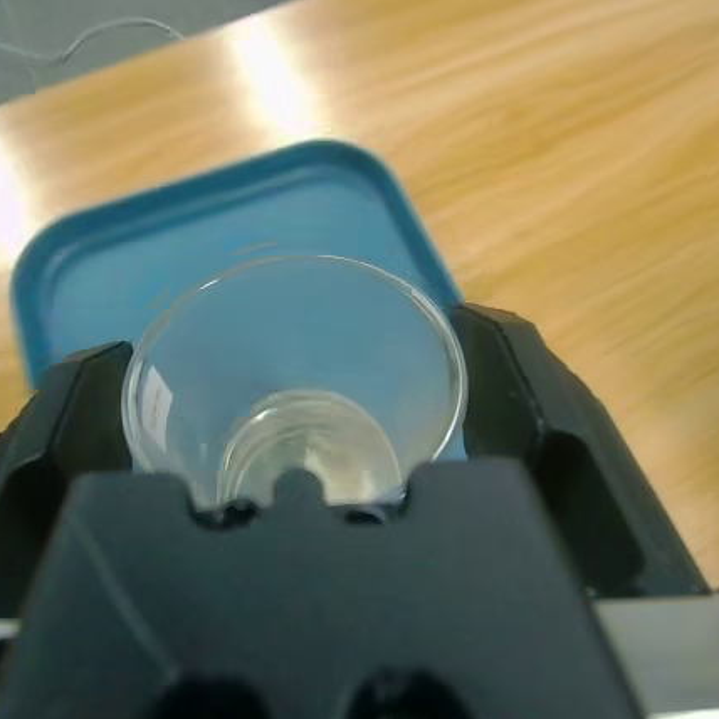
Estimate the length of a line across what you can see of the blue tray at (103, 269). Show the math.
Actual size ≈ 17.3 cm
Edges: (12, 292), (417, 218)
Size in pixels = sqrt((417 - 12)^2 + (292 - 218)^2) = 412 px
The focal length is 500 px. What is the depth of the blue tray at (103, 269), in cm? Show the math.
Distance from the camera = focal length * actual size / size in pixels = 500 * 17.3 / 412 = 21.0 cm
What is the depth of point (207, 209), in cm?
22.7
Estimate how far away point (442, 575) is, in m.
0.048
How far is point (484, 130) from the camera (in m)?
0.244
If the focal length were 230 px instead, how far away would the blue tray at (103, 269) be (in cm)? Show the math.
Distance from the camera = focal length * actual size / size in pixels = 230 * 17.3 / 412 = 9.7 cm
